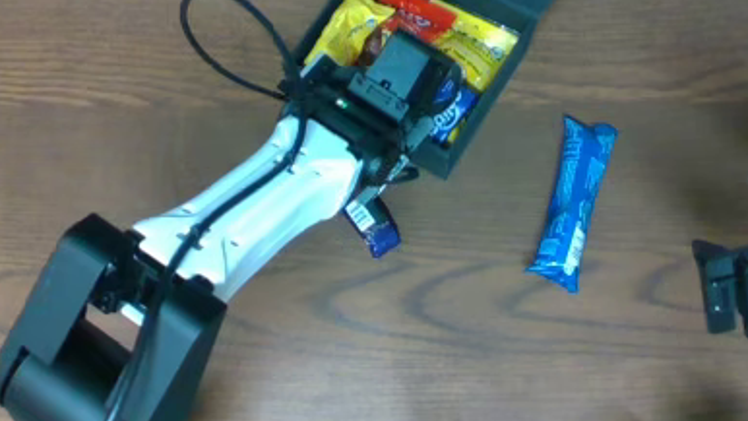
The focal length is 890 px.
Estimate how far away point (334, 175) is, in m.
0.582
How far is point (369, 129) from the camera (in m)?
0.629
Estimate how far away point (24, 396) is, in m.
0.468
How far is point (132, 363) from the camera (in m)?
0.450
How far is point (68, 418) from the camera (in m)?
0.462
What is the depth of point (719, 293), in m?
0.630
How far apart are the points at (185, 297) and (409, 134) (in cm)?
38.0
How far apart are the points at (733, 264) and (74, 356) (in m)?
0.437
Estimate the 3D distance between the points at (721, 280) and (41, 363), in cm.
44.8
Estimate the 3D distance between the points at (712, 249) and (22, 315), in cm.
45.5
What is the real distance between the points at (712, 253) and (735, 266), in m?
0.018
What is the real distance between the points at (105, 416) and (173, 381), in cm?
4.5
